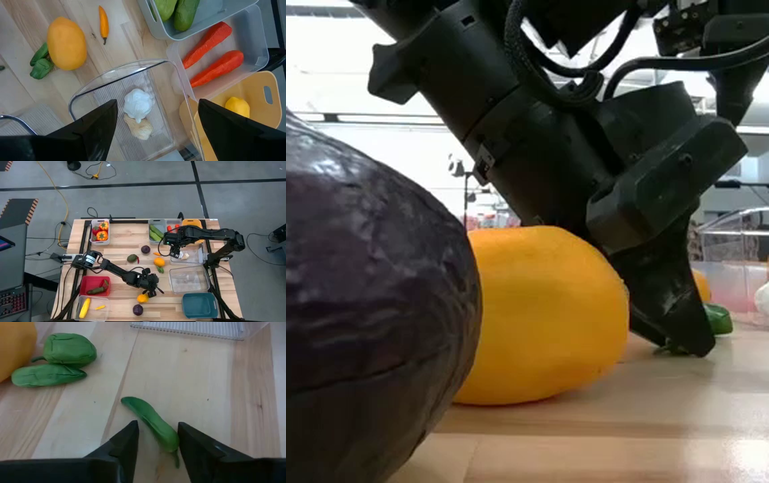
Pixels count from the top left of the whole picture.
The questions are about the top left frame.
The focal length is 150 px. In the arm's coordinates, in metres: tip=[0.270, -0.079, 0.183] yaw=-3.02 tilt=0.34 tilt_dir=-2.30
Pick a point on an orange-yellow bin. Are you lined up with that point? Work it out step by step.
Orange-yellow bin: pixel (260, 101)
Where the gripper would land: (126, 77)
Error right in the image: about 0.309 m
Error up in the image: about -0.059 m
Image right, in the arm's axes = (cos(yaw), sin(yaw)) = (cos(-3.02), sin(-3.02)) = (-0.993, -0.121)
Image up, in the arm's axes = (-sin(yaw), cos(yaw)) = (0.121, -0.993)
Move = error right * image right + error up * image up = 0.309 * (-0.993, -0.121) + (-0.059) * (0.121, -0.993) = (-0.314, 0.021) m
Goal = tip + move = (0.270, -0.079) + (-0.314, 0.021) = (-0.044, -0.058) m
Distance to move = sqrt((-0.314)^2 + 0.021^2) = 0.315 m
Lined up (within 0.02 m)? 0.315 >= 0.02, so no
